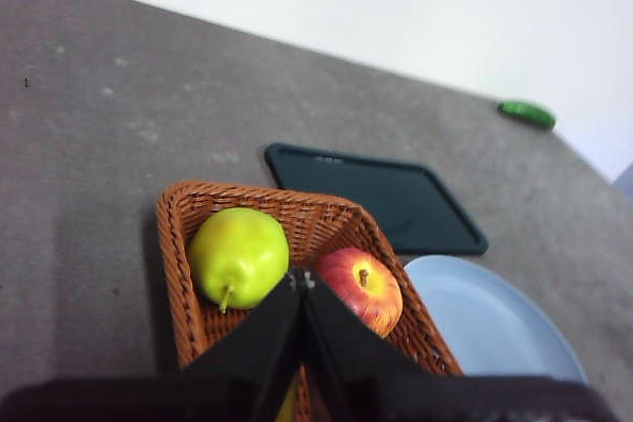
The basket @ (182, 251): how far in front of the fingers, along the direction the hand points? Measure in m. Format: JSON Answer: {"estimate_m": 0.164}
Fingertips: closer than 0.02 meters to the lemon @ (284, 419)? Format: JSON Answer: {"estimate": false}
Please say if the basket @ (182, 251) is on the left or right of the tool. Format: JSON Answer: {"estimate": "left"}
